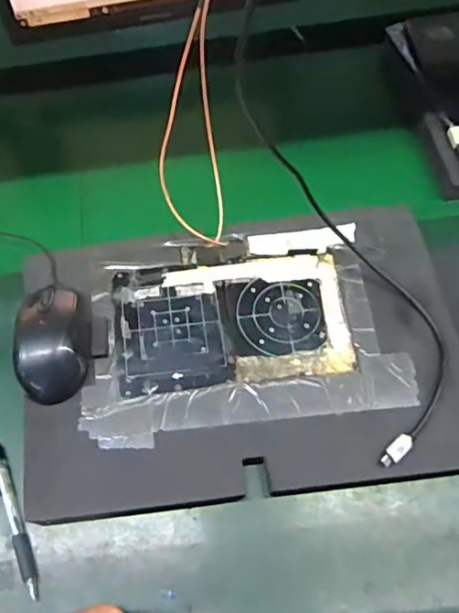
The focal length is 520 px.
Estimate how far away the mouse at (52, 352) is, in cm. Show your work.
Edges: (52, 285), (52, 405)
Actual size ≈ 10.8 cm
Size in the image = 405 - 285 = 120 px
Depth = focal length * actual size / size in the image = 520 * 10.8 / 120 = 46.8 cm
